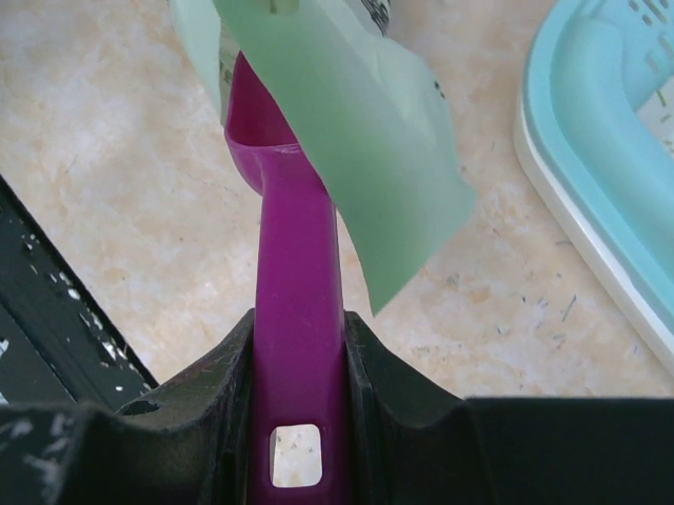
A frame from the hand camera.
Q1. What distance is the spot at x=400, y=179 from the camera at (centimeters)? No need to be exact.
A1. 15

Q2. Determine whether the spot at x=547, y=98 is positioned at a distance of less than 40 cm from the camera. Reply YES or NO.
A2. YES.

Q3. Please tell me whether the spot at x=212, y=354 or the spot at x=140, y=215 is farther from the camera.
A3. spot at x=140, y=215

